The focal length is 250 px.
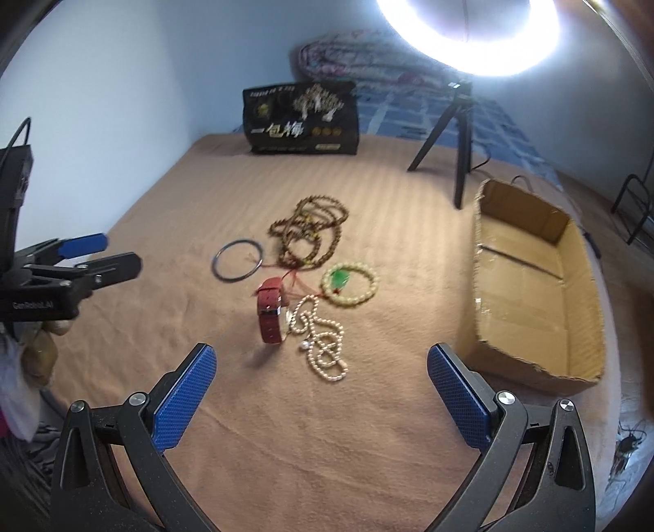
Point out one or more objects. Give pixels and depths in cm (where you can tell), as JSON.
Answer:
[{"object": "pale green bead bracelet", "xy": [350, 283]}, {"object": "red-strap watch", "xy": [270, 313], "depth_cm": 20.7}, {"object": "open cardboard box", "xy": [531, 278], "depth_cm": 24.1}, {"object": "thin metal bangle", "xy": [237, 260]}, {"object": "brown wooden bead necklace", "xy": [311, 233]}, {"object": "pearl necklace", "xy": [323, 340]}]

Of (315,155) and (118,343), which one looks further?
(315,155)

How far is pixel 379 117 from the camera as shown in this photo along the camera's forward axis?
642mm

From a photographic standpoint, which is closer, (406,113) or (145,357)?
(145,357)

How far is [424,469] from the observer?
0.150 meters

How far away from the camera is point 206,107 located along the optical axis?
577 mm

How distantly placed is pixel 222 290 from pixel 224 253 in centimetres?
6.4

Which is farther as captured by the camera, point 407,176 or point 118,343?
point 407,176

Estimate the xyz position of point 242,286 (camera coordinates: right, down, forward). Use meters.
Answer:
(-0.094, 0.017, 0.288)

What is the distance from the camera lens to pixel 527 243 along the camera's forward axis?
27.5 centimetres

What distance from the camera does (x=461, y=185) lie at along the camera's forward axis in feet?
1.096

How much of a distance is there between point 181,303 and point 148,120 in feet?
1.633

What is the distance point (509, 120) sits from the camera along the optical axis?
715mm

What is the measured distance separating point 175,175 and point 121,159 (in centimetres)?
15.2

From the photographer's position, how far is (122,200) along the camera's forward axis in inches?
17.17

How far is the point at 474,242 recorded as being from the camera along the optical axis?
23.6 centimetres

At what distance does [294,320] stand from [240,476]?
169 mm

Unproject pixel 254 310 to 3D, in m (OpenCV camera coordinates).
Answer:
(-0.073, 0.042, 0.266)
